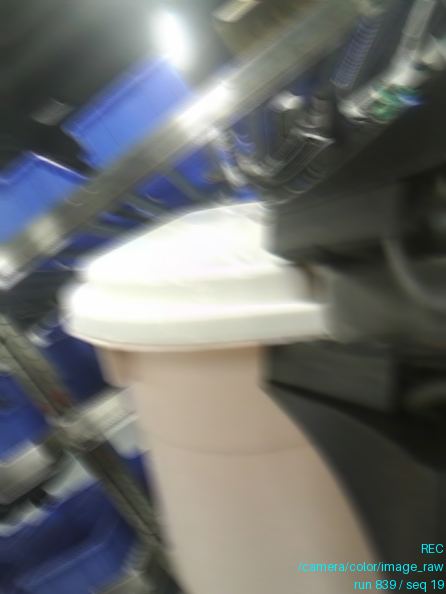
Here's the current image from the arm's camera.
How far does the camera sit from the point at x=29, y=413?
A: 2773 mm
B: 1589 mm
B

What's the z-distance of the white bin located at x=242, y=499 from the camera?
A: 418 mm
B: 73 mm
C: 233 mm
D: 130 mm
D

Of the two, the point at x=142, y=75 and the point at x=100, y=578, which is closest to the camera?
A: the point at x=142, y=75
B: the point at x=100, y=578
A

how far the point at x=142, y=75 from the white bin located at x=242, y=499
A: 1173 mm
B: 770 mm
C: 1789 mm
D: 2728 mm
A

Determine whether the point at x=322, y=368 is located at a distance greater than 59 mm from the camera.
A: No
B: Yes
B

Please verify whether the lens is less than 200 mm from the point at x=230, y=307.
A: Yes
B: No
A

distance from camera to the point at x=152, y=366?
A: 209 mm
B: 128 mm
B

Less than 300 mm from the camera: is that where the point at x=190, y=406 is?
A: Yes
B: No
A

